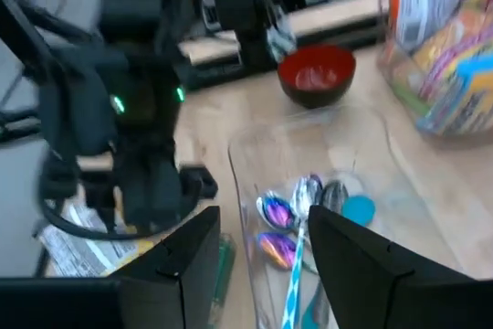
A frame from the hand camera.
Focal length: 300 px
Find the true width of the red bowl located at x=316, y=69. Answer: 10.9 cm
